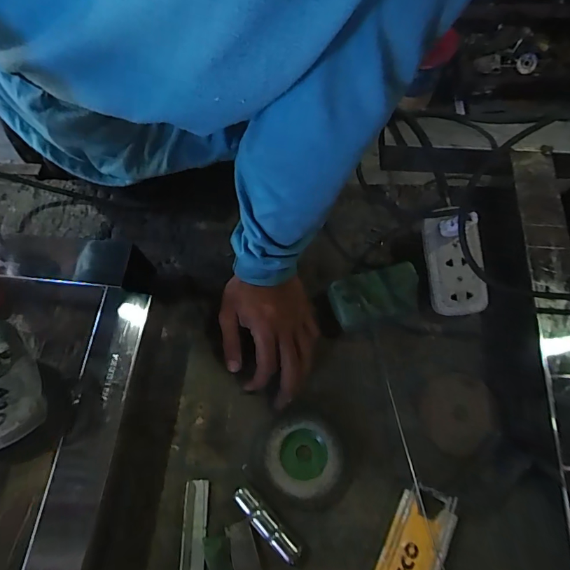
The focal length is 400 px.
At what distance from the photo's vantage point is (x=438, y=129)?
0.51 metres

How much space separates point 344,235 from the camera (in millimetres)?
512

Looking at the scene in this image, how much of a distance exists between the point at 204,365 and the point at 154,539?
0.17 meters

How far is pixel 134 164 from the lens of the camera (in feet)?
1.30

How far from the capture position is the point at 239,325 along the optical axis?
1.429ft

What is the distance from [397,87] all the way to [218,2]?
119mm

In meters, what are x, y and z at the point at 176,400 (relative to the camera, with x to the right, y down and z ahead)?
(-0.119, 0.128, 0.441)

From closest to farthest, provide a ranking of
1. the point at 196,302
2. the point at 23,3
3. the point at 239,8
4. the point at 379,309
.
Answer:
the point at 239,8, the point at 23,3, the point at 379,309, the point at 196,302

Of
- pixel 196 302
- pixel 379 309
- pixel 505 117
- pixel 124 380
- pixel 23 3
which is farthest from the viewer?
pixel 505 117

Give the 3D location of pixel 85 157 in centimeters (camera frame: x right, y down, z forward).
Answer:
(-20.8, -13.3, 41.8)

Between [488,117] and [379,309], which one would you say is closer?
[379,309]

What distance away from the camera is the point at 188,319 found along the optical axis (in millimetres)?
470

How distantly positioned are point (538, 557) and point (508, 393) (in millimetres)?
152

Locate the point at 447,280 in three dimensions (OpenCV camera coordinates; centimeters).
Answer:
(18.2, -0.5, 44.9)

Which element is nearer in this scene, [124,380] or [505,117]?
[124,380]

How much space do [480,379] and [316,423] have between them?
0.597 feet

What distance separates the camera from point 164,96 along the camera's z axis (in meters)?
0.26

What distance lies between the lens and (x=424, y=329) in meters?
0.45

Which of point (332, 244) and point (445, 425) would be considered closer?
point (445, 425)

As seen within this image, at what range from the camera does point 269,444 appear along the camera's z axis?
405mm

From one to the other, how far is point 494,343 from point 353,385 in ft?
0.57

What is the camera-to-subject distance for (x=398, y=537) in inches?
14.30
